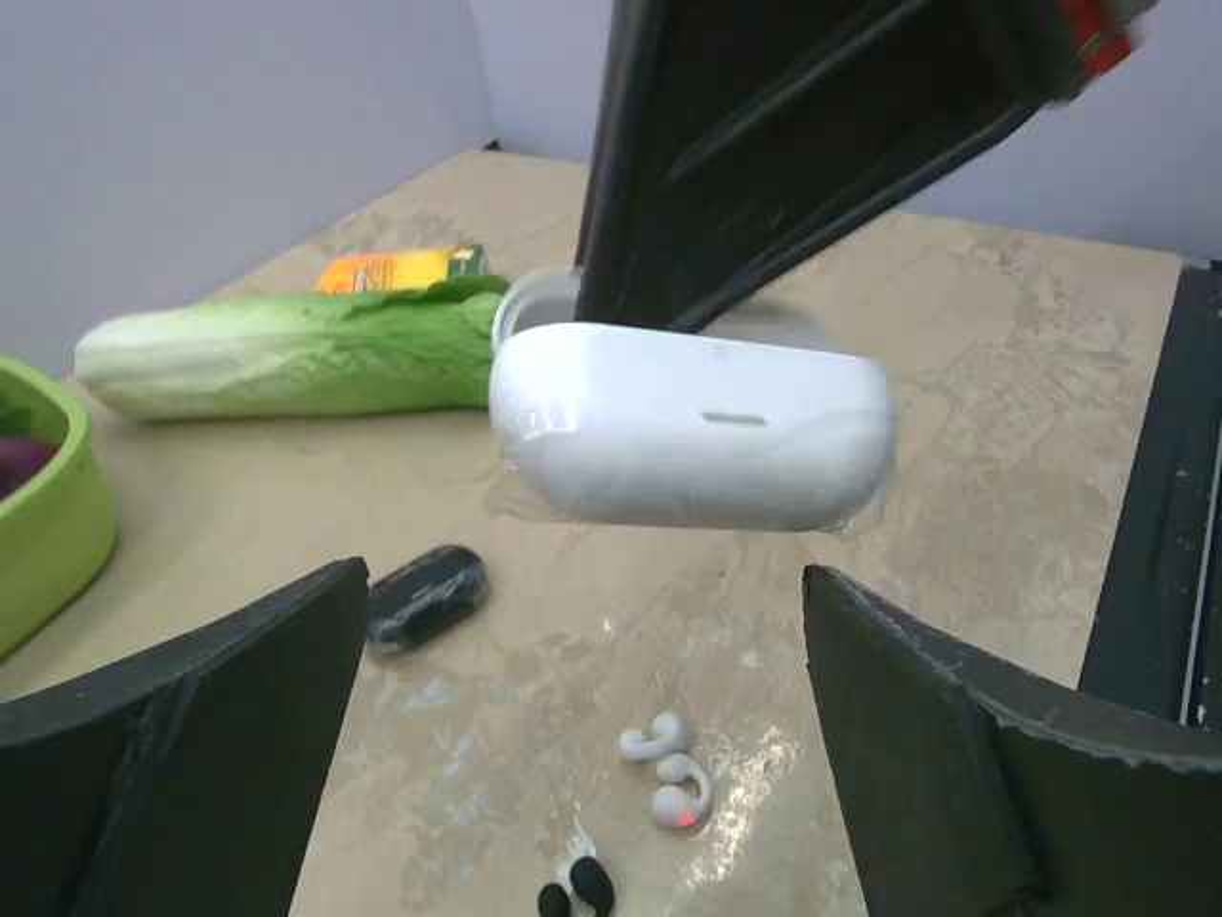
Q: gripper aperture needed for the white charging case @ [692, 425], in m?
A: 0.029 meters
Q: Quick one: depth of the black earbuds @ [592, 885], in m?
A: 0.260 meters
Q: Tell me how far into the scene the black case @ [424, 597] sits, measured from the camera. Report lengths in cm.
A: 34.9 centimeters
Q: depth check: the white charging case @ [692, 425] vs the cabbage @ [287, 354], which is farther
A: the cabbage
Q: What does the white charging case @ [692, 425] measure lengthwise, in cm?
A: 6.0 centimeters
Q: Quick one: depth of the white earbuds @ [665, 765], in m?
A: 0.290 meters
